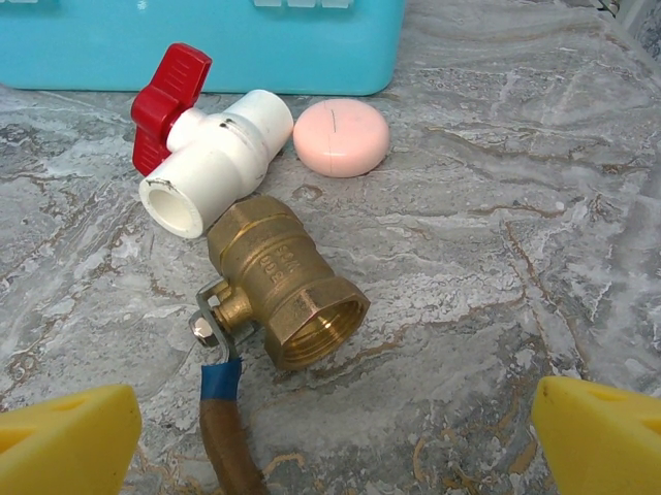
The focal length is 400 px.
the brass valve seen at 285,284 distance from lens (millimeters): 131
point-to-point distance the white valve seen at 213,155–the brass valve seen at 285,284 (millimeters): 69
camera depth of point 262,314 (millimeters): 132
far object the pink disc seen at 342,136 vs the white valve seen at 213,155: pink disc
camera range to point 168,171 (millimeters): 158
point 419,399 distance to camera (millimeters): 143
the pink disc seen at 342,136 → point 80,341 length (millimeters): 144
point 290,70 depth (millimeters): 228
